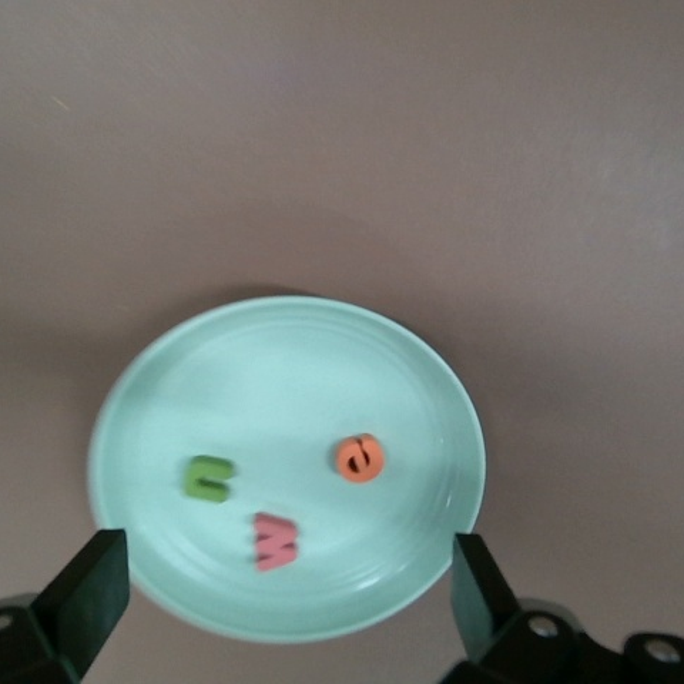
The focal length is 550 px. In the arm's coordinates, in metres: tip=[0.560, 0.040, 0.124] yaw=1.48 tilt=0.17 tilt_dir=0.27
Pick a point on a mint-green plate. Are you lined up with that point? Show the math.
Mint-green plate: pixel (260, 384)
Where the gripper would land: (292, 391)
Error right in the image ≈ -0.016 m
Error up in the image ≈ 0.005 m
Image right, in the arm's axes = (cos(yaw), sin(yaw)) = (cos(1.48), sin(1.48)) = (0.091, 0.996)
Image up, in the arm's axes = (-sin(yaw), cos(yaw)) = (-0.996, 0.091)
Move = error right × image right + error up × image up = -0.016 × (0.091, 0.996) + 0.005 × (-0.996, 0.091) = (-0.006, -0.015) m
Goal = tip + move = (0.560, 0.040) + (-0.006, -0.015) = (0.554, 0.025) m
Distance to move = √((-0.006)² + (-0.015)²) = 0.016 m
Lined up (within 0.02 m)? 0.016 < 0.02, so yes
